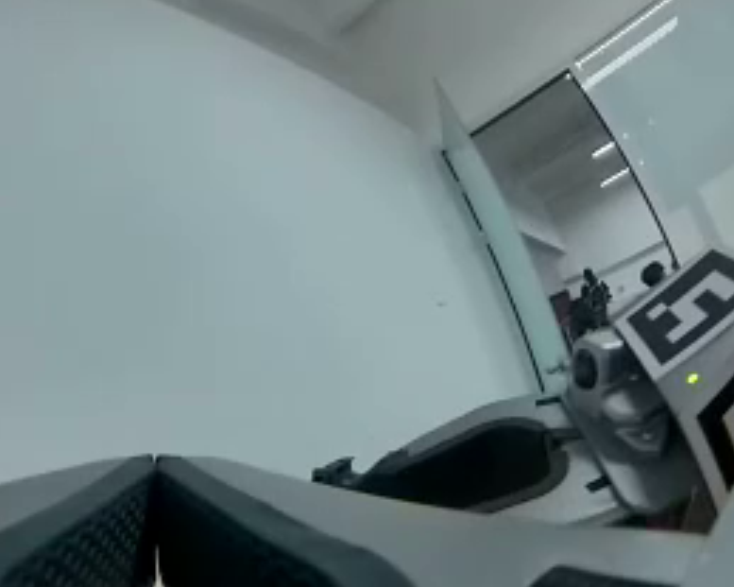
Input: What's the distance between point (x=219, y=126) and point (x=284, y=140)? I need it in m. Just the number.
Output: 0.308
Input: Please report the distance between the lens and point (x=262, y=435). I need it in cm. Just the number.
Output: 87.2
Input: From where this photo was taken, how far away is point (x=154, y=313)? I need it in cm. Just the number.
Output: 73.7
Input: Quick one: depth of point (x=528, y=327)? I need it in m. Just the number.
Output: 2.663
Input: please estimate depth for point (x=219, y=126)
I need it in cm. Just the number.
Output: 112.0
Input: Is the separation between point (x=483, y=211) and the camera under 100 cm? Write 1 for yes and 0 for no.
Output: 0
